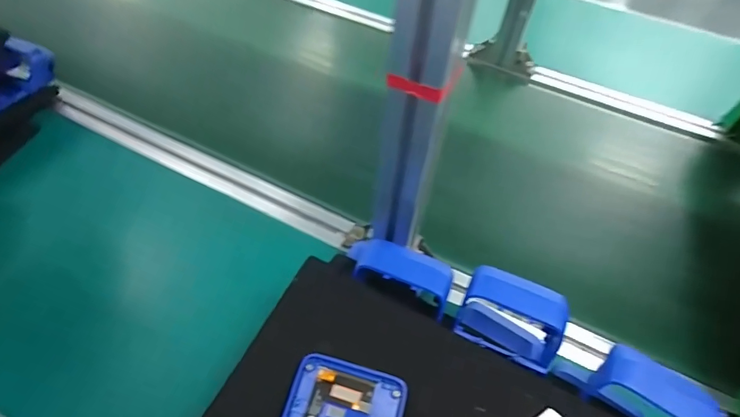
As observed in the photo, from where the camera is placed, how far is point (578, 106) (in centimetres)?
71.7

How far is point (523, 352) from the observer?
14.86 inches

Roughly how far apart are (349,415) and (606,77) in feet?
4.374

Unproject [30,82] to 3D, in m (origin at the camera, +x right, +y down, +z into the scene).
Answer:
(-0.478, -0.177, 0.592)

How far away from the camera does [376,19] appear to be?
1132mm

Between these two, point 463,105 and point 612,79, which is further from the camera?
point 612,79

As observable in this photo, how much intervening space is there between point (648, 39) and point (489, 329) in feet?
3.813

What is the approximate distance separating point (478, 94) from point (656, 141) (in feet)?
0.972

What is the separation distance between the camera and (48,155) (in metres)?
0.583

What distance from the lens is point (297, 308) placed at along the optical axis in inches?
13.94

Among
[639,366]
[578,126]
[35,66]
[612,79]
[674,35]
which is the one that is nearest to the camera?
[639,366]

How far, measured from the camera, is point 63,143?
594 millimetres

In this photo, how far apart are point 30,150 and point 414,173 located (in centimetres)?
56.8

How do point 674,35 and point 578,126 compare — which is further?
point 674,35

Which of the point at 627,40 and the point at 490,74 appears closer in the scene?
the point at 490,74

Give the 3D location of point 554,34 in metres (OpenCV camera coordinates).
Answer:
(0.576, -0.545, 1.317)

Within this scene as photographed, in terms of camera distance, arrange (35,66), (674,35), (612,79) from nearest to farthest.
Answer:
1. (35,66)
2. (674,35)
3. (612,79)

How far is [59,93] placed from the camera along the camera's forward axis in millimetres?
640

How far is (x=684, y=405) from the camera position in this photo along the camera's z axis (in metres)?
0.293

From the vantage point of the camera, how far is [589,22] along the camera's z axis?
49.20 inches

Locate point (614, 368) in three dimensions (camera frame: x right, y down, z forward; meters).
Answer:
(0.181, 0.119, 0.312)

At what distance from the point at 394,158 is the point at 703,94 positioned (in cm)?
114.1

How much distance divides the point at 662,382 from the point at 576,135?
0.518 meters
